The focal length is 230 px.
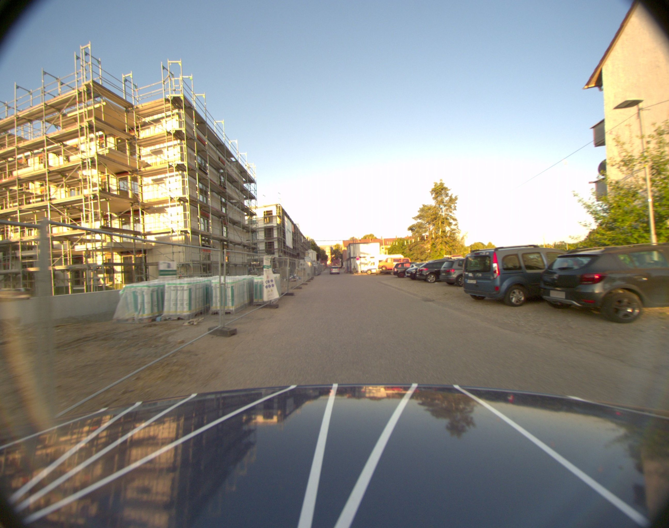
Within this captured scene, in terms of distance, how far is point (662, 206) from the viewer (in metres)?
7.37

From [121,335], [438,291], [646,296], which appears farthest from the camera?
[438,291]

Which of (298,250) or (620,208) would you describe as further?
(298,250)

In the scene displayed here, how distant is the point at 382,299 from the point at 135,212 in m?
18.0

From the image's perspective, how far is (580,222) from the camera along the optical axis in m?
9.46

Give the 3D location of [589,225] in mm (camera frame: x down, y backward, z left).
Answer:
(-1625, -9335, -10081)

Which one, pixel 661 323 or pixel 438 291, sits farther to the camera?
pixel 438 291

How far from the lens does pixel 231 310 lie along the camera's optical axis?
7567 mm

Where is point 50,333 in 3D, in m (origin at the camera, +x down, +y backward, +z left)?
(1.93, -6.78, 8.24)

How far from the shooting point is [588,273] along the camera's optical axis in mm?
5187

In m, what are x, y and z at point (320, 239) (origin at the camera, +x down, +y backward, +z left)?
(-5.21, -44.66, 2.88)

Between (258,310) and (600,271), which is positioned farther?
(258,310)

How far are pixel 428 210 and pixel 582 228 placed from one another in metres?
54.9

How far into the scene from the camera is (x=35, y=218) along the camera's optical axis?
1705 cm

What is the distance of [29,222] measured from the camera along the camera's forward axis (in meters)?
18.1

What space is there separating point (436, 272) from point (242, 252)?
19940mm

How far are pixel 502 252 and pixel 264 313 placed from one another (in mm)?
8173

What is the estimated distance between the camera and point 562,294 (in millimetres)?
5649

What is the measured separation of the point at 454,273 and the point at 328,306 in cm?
754

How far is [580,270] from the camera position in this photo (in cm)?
588

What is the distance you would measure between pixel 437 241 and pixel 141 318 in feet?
188

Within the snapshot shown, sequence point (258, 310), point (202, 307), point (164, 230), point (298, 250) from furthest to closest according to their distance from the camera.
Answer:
point (298, 250) → point (164, 230) → point (258, 310) → point (202, 307)

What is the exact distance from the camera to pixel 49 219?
693 inches
